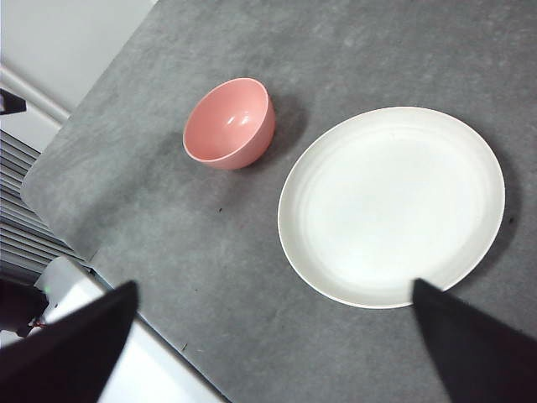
Which way should I jog the tool to line it up with the white plate located at (392, 201), left or right? Right.
Tell me which way, left or right, the TCP should go for the bowl located at (228, 132). Left.
Would the hand remain short of the bowl located at (228, 132) following a 67 cm forward move along its axis? (Y/N) N.
